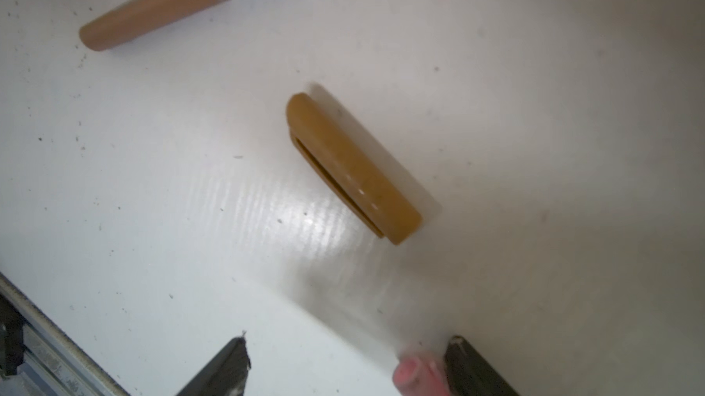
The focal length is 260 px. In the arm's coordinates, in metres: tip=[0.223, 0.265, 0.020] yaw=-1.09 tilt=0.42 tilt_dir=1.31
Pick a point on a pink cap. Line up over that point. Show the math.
Pink cap: at (418, 384)
Where the gripper would land: (357, 327)
Offset right in the picture ≈ 0.026 m
Offset up in the picture ≈ -0.010 m
Picture right, in the arm's axes = (cos(yaw), sin(yaw)) = (cos(-1.09), sin(-1.09)) = (0.462, -0.887)
Picture up, in the arm's axes = (-sin(yaw), cos(yaw)) = (0.887, 0.462)
Move = offset right × picture right + offset up × picture up = 0.026 × (0.462, -0.887) + (-0.010) × (0.887, 0.462) = (0.003, -0.028) m
New position = tip + move = (0.223, 0.265) + (0.003, -0.028) = (0.226, 0.237) m
Length of the move = √(0.003² + (-0.028)²) = 0.028 m
Lined up before the move (within 0.02 m)? 0.028 ≥ 0.02, so no
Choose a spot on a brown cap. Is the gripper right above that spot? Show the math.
Brown cap: at (352, 166)
Where the gripper would land: (357, 327)
Offset right in the picture ≈ 0.001 m
Offset up in the picture ≈ 0.063 m
Picture right, in the arm's axes = (cos(yaw), sin(yaw)) = (cos(-1.09), sin(-1.09)) = (0.462, -0.887)
Picture up, in the arm's axes = (-sin(yaw), cos(yaw)) = (0.887, 0.462)
Move = offset right × picture right + offset up × picture up = 0.001 × (0.462, -0.887) + 0.063 × (0.887, 0.462) = (0.056, 0.028) m
New position = tip + move = (0.223, 0.265) + (0.056, 0.028) = (0.279, 0.293) m
Length of the move = √(0.056² + 0.028²) = 0.063 m
Lined up (within 0.02 m)? 0.063 ≥ 0.02, so no
